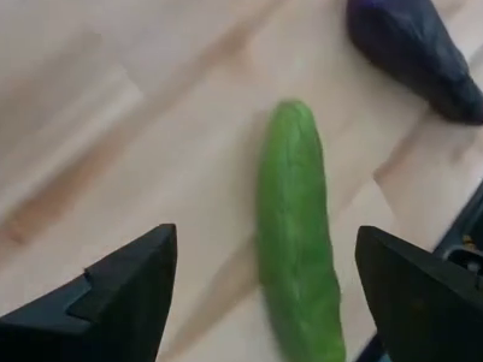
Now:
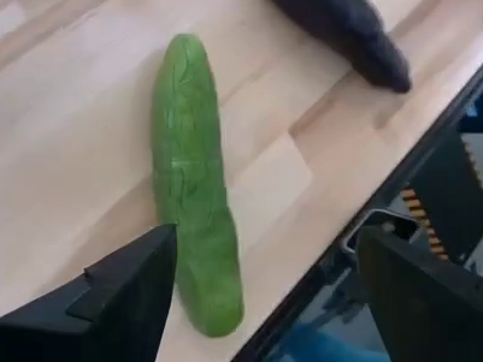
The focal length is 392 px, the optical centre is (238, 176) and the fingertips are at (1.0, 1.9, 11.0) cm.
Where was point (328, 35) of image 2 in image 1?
[410, 80]
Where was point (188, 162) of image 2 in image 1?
[302, 232]
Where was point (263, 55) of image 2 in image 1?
[350, 106]
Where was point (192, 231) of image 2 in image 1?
[304, 295]
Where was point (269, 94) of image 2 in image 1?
[356, 142]
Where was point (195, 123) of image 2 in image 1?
[308, 192]
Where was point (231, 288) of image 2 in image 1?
[337, 344]
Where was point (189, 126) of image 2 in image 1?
[303, 196]
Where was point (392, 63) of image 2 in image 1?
[474, 102]
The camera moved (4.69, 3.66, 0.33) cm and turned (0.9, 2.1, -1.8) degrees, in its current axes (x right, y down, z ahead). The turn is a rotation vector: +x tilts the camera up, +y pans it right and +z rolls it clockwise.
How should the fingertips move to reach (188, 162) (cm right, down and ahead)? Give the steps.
Same point in image 1: (302, 232)
Lens distortion: small
With the camera's turn undone = (302, 232) rotated by (-0.9, -2.1, 1.8) degrees = (286, 240)
Parallax in x = 286 - 188 = 98 px
Pixels from centre = 286 - 238 = 48 px
Depth = (focal length × move right - pixels from centre × move ahead) / parallax = (392 × 4.69 - 48 × 0.33) / 98 = (1838.48 - 15.84) / 98 = 1822.64 / 98 = 18.6 cm
Right of the camera = (x - centre x) × depth / focal length = (188 - 238) × 18.6 / 392 = -2.4 cm
Down from the camera = (y - centre y) × depth / focal length = (162 - 176) × 18.6 / 392 = -0.7 cm
Offset = (right, down, depth) - fingertips = (-2.4, -0.7, 18.6) - (1.0, 1.9, 11.0) = (-3.4, -2.6, 7.6) cm
Would the fingertips close on that exact spot? no
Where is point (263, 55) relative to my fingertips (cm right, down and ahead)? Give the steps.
Same point in image 1: (350, 106)
Lens distortion: small
With the camera's turn undone = (350, 106) rotated by (-0.9, -2.1, 1.8) degrees = (336, 116)
Parallax in x = 336 - 263 = 73 px
Pixels from centre = 336 - 238 = 98 px
Depth = (focal length × move right - pixels from centre × move ahead) / parallax = (392 × 4.69 - 98 × 0.33) / 73 = (1838.48 - 32.34) / 73 = 1806.14 / 73 = 24.7 cm
Right of the camera = (x - centre x) × depth / focal length = (263 - 238) × 24.7 / 392 = 1.6 cm
Down from the camera = (y - centre y) × depth / focal length = (55 - 176) × 24.7 / 392 = -7.6 cm
Offset = (right, down, depth) - fingertips = (1.6, -7.6, 24.7) - (1.0, 1.9, 11.0) = (0.6, -9.5, 13.7) cm
Would the fingertips close on that exact spot? no
